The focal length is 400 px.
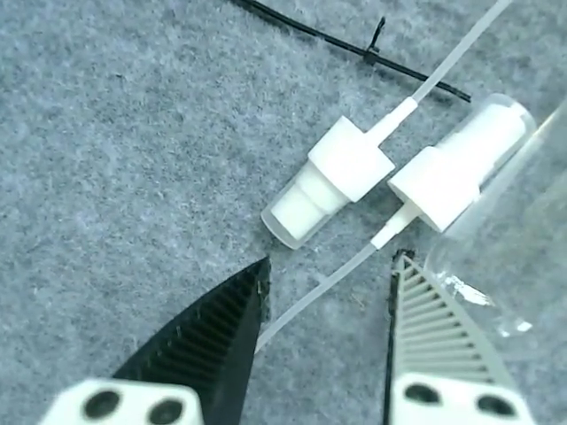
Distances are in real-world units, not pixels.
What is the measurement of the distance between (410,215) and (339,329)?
0.167 feet

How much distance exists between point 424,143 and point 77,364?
0.511 feet

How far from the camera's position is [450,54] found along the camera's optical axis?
0.13m

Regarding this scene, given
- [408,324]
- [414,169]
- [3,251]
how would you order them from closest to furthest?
1. [408,324]
2. [414,169]
3. [3,251]

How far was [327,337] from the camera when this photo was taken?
5.89 inches

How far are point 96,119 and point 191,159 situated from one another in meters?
0.04

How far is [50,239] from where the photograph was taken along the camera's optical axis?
0.15 metres

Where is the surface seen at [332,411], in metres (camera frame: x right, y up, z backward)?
(0.019, -0.077, -0.155)

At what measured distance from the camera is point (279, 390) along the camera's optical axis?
155 mm

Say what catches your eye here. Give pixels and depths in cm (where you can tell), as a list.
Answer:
- black cable (354, 49)
- bottle (523, 230): 13.8 cm

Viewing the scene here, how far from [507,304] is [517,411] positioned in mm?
85

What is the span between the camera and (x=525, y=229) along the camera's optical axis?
138 millimetres

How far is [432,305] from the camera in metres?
0.10

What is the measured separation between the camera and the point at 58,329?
157mm

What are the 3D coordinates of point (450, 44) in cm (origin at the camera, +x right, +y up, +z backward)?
(5.4, 5.4, -13.0)

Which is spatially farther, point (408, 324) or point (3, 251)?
point (3, 251)

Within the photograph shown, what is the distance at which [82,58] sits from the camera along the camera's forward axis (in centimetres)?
13.9

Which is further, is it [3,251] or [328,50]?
[3,251]
